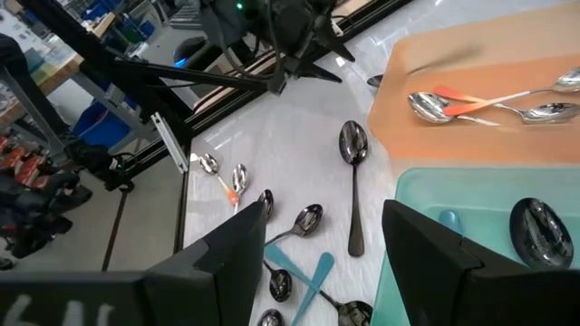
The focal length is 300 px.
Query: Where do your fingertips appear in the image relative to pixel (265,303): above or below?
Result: above
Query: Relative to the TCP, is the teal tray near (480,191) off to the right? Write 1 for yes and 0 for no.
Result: 1
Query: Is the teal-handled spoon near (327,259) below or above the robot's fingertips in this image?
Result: below
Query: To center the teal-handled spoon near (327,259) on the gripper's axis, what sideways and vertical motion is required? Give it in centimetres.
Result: right by 3.1 centimetres / down by 18.2 centimetres
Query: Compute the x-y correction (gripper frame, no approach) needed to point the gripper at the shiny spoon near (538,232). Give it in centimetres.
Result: right by 19.7 centimetres / down by 8.4 centimetres
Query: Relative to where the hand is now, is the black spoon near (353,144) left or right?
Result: right
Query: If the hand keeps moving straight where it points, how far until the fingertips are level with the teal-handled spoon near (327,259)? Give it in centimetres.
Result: ~20.6 centimetres
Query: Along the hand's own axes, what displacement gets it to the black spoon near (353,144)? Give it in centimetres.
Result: right by 7.7 centimetres / down by 6.7 centimetres / forward by 31.9 centimetres
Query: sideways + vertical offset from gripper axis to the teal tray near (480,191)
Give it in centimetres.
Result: right by 18.7 centimetres / down by 7.9 centimetres
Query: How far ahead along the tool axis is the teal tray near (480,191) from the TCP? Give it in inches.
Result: ~7.3 inches
